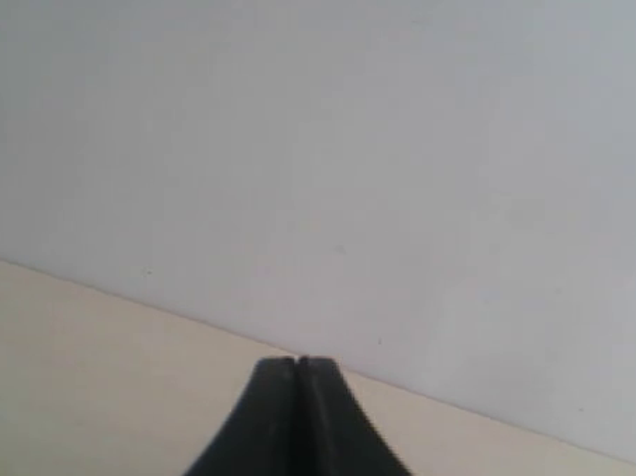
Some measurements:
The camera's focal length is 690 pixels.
Prompt: More than 20 inches between the camera and point 215,307? Yes or no?
Response: Yes

Prompt: More than 20 inches between the camera and point 100,248? Yes or no?
Response: Yes

Prompt: More than 36 inches between the camera and point 388,410? Yes or no?
Response: No

Prompt: More than 50 inches between the camera and point 230,128? Yes or no?
Response: No

Prompt: More than 7 inches between the camera and point 266,426? Yes or no?
Response: No

